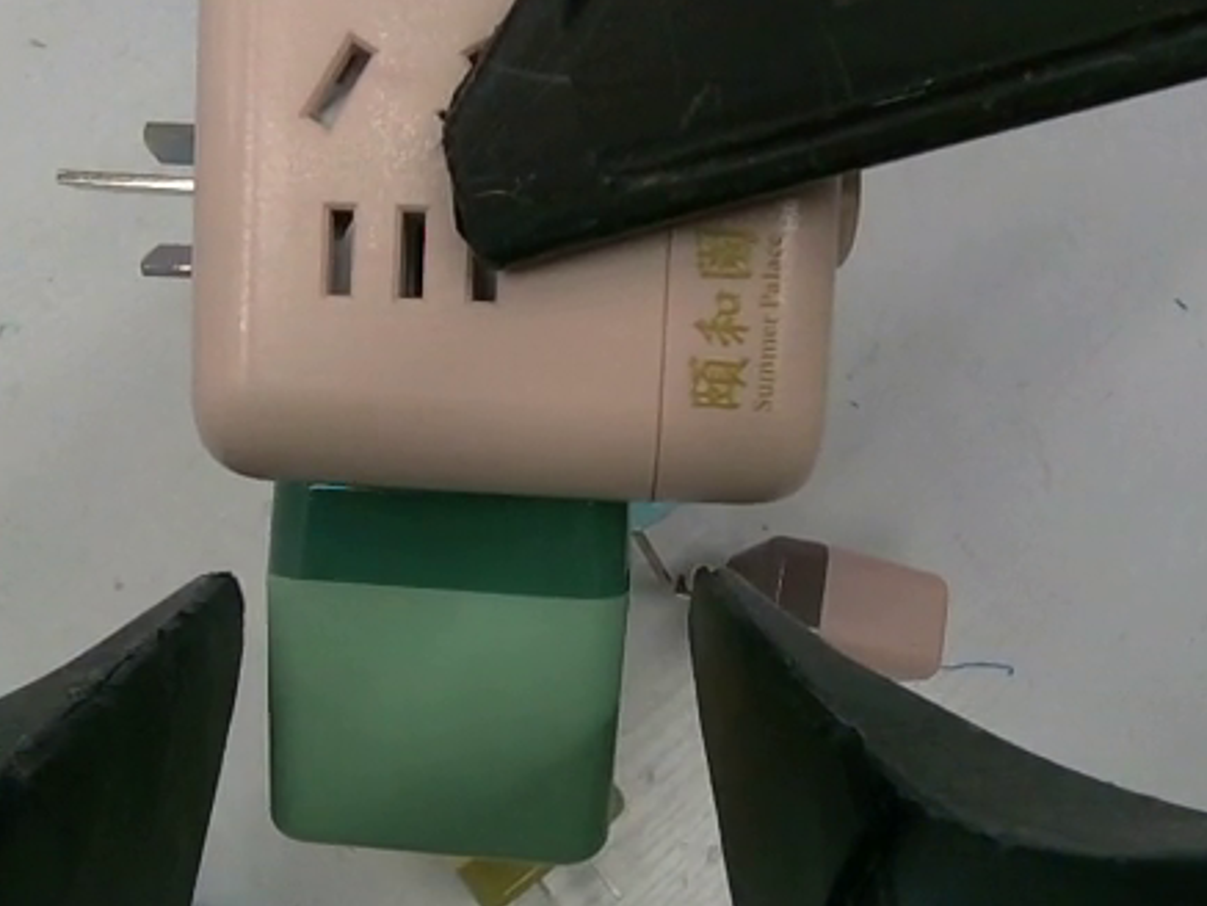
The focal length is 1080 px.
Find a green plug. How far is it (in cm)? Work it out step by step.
Location: (448, 667)
Opposite edges: (268, 665), (618, 685)
Size in the image = sqrt((618 - 268)**2 + (685 - 665)**2) = 351 px
Actual size ~ 4.0 cm
Distance = focal length * actual size / size in the image = 1080 * 4.0 / 351 = 12.3 cm
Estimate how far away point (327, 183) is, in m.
0.092
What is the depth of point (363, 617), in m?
0.121
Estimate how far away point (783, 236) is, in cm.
8.9
